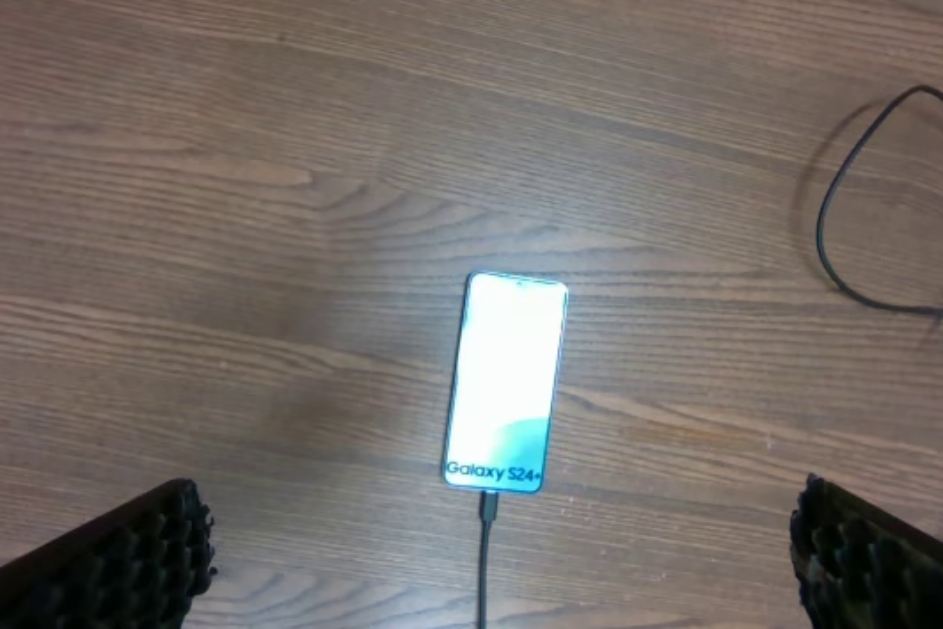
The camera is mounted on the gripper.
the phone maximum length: 6 inches
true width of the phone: 3 inches
